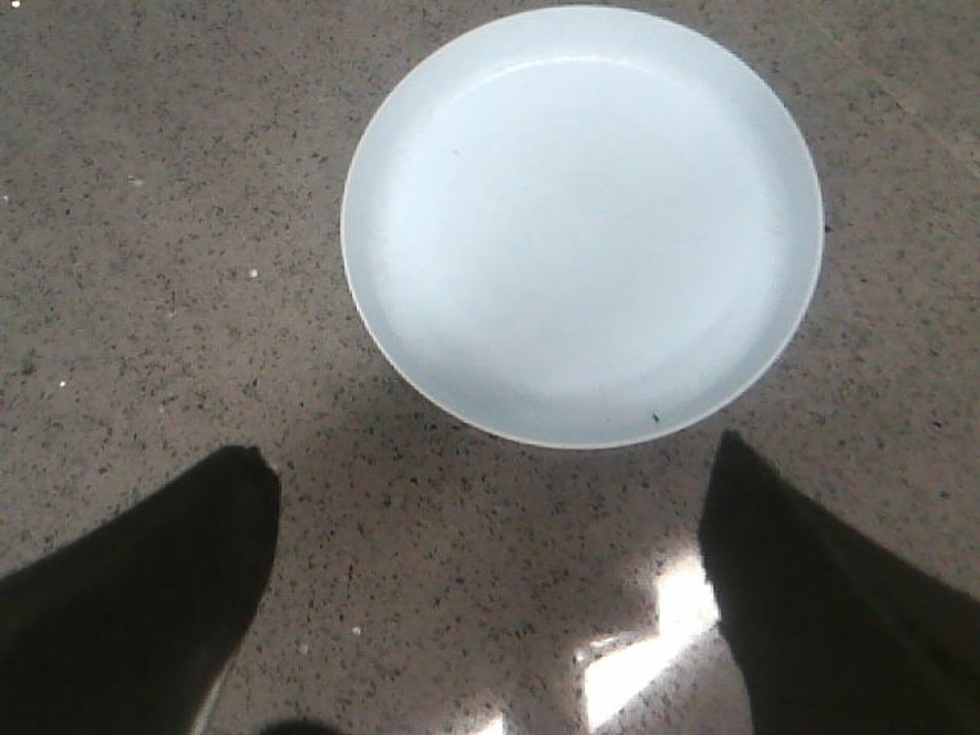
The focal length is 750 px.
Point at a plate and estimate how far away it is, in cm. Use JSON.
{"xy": [584, 213], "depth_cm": 30.6}
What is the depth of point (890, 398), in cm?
28.4
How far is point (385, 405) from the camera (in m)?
0.294
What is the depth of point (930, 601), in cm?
7.4
